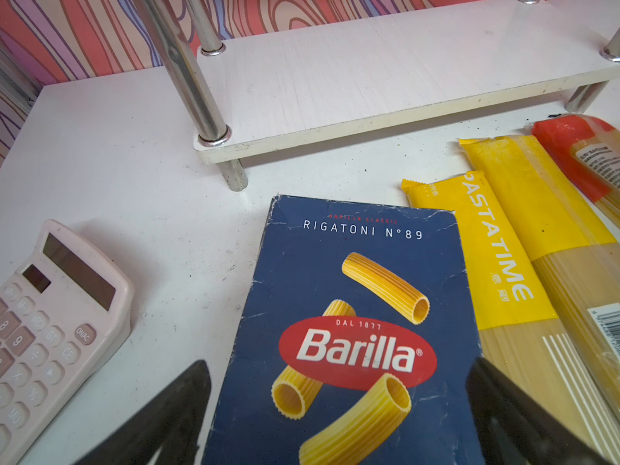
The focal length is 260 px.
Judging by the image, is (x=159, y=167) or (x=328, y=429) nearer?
(x=328, y=429)

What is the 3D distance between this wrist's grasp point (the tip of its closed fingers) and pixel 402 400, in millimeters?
62

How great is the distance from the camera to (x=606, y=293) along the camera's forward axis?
7.06 inches

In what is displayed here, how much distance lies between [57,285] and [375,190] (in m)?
0.30

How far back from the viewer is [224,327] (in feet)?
0.77

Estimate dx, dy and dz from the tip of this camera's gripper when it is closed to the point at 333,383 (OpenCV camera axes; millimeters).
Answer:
(4, 25, 45)

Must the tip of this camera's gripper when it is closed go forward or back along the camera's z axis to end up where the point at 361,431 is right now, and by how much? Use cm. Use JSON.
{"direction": "forward", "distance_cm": 3.3}

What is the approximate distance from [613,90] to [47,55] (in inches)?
34.55

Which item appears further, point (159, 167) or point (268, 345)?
point (159, 167)

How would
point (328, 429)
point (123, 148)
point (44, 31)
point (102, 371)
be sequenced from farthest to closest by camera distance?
point (44, 31) → point (123, 148) → point (102, 371) → point (328, 429)

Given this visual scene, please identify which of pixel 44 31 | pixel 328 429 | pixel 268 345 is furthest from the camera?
pixel 44 31

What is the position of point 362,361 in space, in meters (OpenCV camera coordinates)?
(0.030, 0.067, 0.143)

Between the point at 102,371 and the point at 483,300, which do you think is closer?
the point at 483,300

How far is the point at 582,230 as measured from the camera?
20.7 centimetres

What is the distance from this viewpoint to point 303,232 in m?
0.19

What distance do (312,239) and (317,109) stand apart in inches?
5.67

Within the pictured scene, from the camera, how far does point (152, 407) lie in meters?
0.08

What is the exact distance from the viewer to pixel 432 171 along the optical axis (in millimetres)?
291

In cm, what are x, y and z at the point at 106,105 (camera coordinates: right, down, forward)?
(-30.2, -17.9, 42.2)

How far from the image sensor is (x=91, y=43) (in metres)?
0.46

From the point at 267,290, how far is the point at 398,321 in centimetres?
8.2

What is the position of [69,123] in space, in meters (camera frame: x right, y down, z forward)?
(-0.337, -0.146, 0.405)

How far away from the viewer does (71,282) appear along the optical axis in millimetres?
237

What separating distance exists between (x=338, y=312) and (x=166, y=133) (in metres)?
0.35

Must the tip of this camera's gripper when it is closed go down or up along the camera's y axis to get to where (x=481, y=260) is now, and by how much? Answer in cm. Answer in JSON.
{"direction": "up", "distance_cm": 2.8}

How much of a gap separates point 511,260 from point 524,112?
0.24 m

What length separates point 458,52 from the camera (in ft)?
0.96
